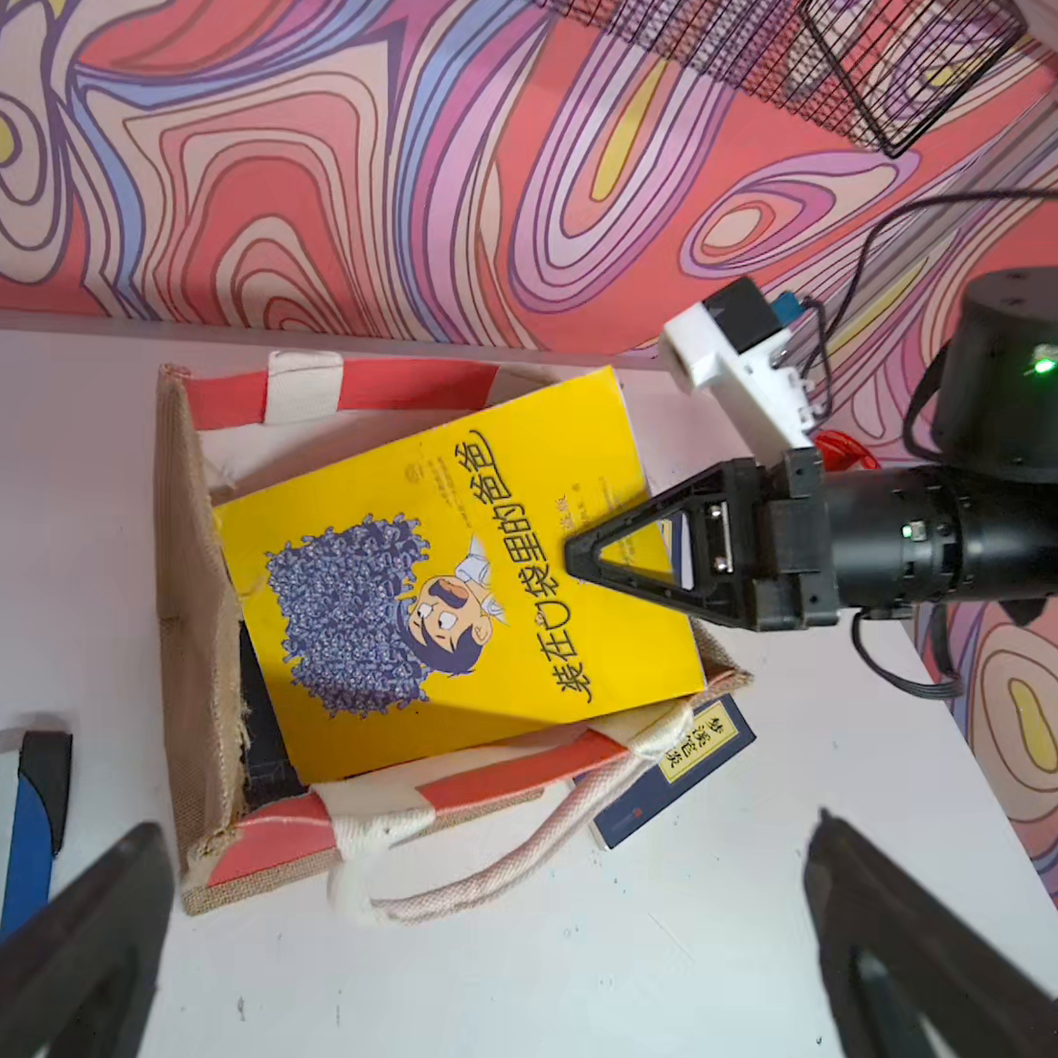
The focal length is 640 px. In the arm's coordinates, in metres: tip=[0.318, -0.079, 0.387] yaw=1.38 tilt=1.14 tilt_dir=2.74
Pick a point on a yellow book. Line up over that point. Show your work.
Yellow book: pixel (455, 581)
Going straight down, the gripper lands at: (219, 957)
Error right in the picture ~ 0.061 m
Error up in the picture ~ 0.139 m
Picture right, in the arm's axes = (cos(yaw), sin(yaw)) = (cos(1.38), sin(1.38)) = (0.190, 0.982)
Picture up, in the arm's axes = (-sin(yaw), cos(yaw)) = (-0.982, 0.190)
Move = error right * picture right + error up * picture up = 0.061 * (0.190, 0.982) + 0.139 * (-0.982, 0.190) = (-0.125, 0.086) m
Goal = tip + move = (0.318, -0.079) + (-0.125, 0.086) = (0.193, 0.007) m
Distance to move = sqrt((-0.125)**2 + 0.086**2) = 0.152 m
Already lined up (within 0.02 m)? 0.152 >= 0.02, so no
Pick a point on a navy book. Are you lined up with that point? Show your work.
Navy book: pixel (267, 728)
Going straight down, the gripper lands at: (219, 957)
Error right in the picture ~ -0.006 m, ignoring height (the point only appears right of the landing spot because of the viewpoint)
Error up in the picture ~ 0.093 m
Picture right, in the arm's axes = (cos(yaw), sin(yaw)) = (cos(1.38), sin(1.38)) = (0.190, 0.982)
Picture up, in the arm's axes = (-sin(yaw), cos(yaw)) = (-0.982, 0.190)
Move = error right * picture right + error up * picture up = -0.006 * (0.190, 0.982) + 0.093 * (-0.982, 0.190) = (-0.092, 0.012) m
Goal = tip + move = (0.318, -0.079) + (-0.092, 0.012) = (0.226, -0.067) m
Distance to move = sqrt((-0.092)**2 + 0.012**2) = 0.093 m
Lined up (within 0.02 m)? 0.093 >= 0.02, so no
